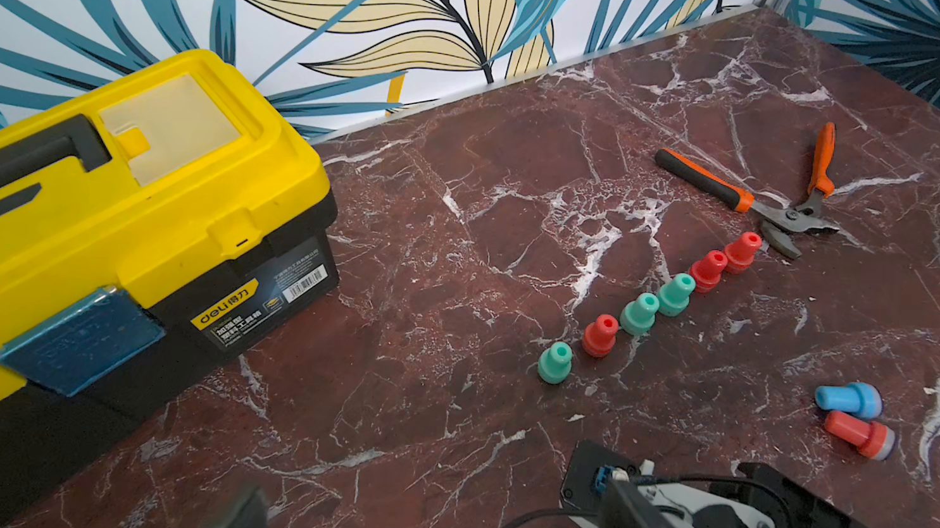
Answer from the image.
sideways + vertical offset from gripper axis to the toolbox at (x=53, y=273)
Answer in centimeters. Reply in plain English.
Aligning the claw with the toolbox at (x=53, y=273) in the gripper's frame takes 21.1 cm to the left and 2.6 cm down.

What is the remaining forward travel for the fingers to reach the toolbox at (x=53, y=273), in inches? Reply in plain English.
Only counting the approach direction, the toolbox at (x=53, y=273) is forward of the fingertip plane by 5.7 in.

